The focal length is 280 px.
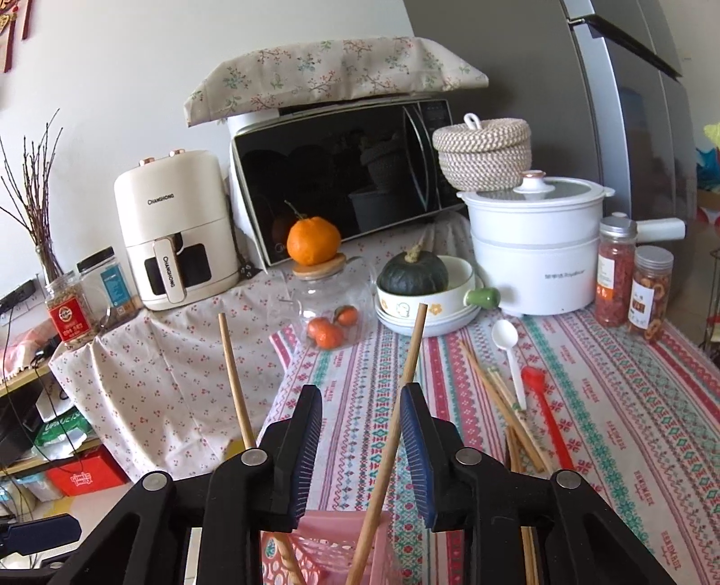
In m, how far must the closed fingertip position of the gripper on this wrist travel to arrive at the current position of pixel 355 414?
0.26

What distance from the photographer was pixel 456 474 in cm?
7.5

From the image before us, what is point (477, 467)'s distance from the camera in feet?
0.24

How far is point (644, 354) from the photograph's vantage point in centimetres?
31.1

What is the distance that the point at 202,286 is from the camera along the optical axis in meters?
0.60

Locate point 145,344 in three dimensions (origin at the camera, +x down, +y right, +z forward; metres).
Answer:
(0.084, -0.431, 0.560)

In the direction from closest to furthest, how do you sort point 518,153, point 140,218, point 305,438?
1. point 305,438
2. point 518,153
3. point 140,218

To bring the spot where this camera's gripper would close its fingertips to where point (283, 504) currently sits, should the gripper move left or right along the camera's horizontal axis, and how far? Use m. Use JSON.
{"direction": "left", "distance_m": 0.019}

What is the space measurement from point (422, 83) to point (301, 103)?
0.25 metres

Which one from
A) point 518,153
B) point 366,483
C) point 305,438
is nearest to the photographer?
point 305,438

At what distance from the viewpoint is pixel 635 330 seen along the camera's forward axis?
340mm

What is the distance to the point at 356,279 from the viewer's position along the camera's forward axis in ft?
1.76

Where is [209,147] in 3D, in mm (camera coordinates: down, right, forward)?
(-404, -396, 734)

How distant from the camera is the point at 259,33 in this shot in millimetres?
673

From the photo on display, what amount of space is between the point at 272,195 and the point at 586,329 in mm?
550

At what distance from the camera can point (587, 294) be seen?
1.361ft

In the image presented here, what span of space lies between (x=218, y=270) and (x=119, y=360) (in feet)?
0.94

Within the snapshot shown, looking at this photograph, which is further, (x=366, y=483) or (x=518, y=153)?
(x=518, y=153)

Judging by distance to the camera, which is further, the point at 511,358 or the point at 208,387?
the point at 208,387

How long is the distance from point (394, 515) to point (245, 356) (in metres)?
0.49

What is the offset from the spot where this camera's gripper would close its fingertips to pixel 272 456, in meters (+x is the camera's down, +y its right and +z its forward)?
(0.004, -0.024, -0.051)

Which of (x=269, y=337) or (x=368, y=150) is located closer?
(x=368, y=150)

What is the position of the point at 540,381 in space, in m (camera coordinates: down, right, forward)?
(0.091, 0.206, 0.336)

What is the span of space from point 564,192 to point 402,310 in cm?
31.0

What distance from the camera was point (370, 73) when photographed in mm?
524

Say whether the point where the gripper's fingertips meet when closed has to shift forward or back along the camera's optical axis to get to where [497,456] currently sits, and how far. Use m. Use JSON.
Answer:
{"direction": "forward", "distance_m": 0.145}

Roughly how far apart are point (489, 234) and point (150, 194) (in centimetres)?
58.9
